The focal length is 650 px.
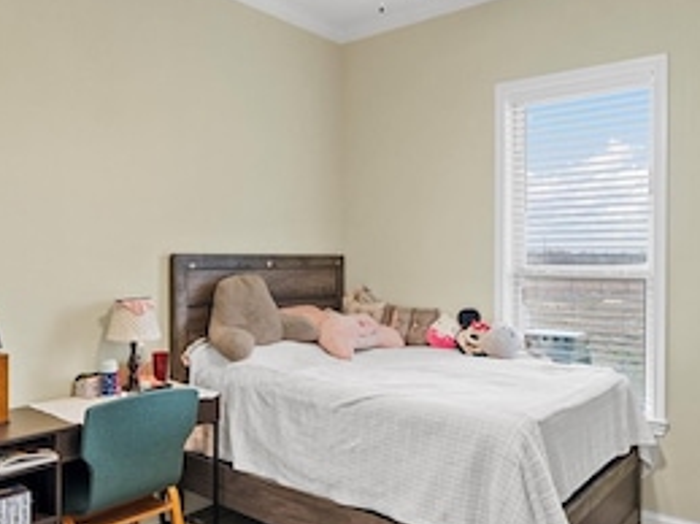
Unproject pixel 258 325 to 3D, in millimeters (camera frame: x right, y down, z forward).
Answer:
(-511, 352, 3608)

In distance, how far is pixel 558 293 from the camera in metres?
3.77

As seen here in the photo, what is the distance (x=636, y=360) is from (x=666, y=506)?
0.72m

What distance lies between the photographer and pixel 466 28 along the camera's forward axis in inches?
157

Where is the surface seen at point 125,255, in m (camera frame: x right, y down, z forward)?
(-1.14, -0.03, 3.27)

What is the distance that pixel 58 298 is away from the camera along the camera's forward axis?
297 centimetres

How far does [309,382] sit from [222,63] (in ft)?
6.42

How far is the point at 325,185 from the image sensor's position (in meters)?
4.52

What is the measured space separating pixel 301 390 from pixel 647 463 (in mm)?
1805

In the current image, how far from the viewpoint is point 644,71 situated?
3.35 m

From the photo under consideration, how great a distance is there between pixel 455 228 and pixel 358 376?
1390mm

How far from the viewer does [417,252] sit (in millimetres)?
4254

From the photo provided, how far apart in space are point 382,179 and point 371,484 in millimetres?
2342

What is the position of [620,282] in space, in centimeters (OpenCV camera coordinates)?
(144, 11, 354)

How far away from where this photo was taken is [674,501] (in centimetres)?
329

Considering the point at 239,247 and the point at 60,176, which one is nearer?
the point at 60,176

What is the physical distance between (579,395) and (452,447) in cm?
67

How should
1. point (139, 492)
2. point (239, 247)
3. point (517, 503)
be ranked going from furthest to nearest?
point (239, 247) → point (139, 492) → point (517, 503)

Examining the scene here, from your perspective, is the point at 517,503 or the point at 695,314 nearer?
the point at 517,503

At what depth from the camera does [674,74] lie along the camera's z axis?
3266 millimetres

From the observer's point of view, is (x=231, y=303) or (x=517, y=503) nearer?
(x=517, y=503)

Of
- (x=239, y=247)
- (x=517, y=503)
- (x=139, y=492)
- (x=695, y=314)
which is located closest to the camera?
(x=517, y=503)

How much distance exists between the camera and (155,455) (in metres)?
2.68
